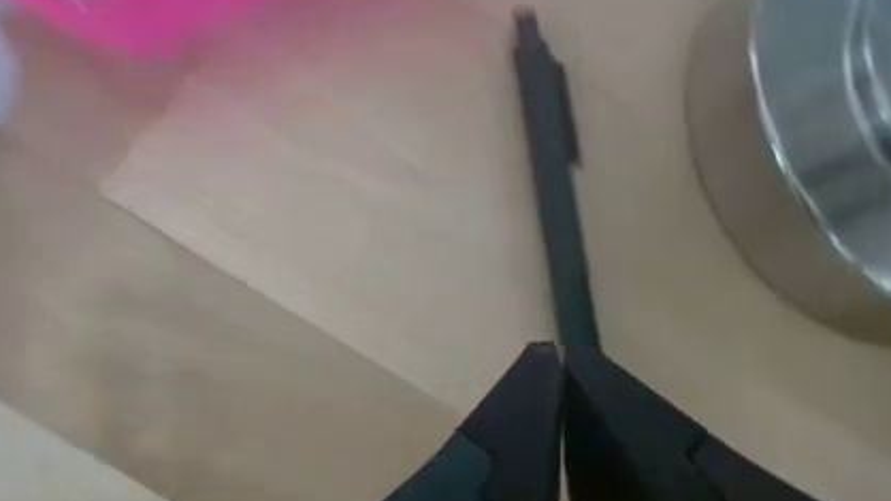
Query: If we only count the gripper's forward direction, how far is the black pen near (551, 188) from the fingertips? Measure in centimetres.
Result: 7.5
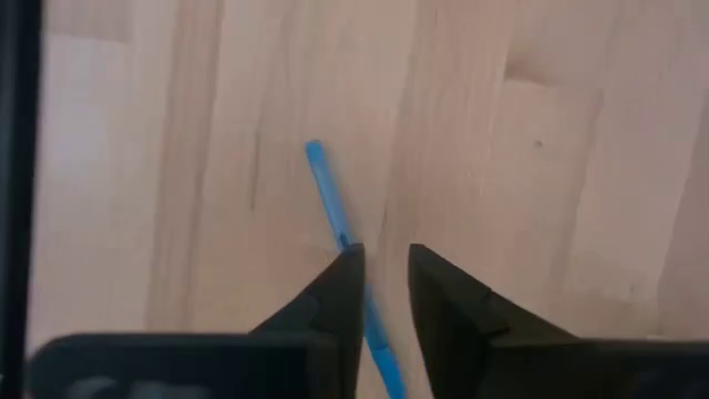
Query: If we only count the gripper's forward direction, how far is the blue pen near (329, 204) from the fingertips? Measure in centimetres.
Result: 6.8
